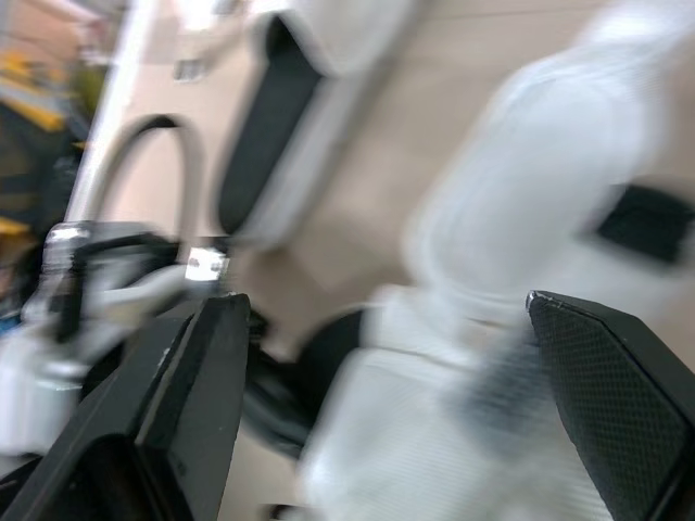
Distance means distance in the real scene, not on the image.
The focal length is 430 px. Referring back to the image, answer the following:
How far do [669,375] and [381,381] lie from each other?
9.3 centimetres

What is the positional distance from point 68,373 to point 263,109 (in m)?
0.170

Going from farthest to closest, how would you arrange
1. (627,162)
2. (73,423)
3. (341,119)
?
(341,119) → (627,162) → (73,423)

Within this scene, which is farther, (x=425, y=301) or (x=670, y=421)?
(x=425, y=301)

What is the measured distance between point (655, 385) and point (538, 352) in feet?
0.143

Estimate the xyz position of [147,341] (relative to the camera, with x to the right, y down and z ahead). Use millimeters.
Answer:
(-34, 13, 71)

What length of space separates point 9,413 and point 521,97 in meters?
0.215

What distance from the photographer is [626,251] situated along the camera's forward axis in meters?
0.121

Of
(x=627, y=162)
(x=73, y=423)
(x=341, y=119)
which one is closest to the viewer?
(x=73, y=423)

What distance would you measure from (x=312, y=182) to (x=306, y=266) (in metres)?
0.047

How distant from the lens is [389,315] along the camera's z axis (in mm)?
160

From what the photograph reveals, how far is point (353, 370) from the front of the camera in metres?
0.155

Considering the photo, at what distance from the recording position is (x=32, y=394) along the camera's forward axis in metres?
0.141

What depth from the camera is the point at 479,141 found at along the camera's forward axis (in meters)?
0.167

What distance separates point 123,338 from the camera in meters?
0.169

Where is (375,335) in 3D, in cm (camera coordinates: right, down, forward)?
(1.0, 2.7, 16.0)

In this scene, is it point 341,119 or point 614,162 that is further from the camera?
point 341,119

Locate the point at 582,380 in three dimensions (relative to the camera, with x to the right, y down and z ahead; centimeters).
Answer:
(4.5, 2.2, 8.0)

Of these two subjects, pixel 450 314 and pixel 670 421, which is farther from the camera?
pixel 450 314

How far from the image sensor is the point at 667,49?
0.445 ft

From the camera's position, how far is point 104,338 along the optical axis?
0.532 feet

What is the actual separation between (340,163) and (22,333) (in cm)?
16.6

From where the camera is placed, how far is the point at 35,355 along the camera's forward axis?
0.143 metres
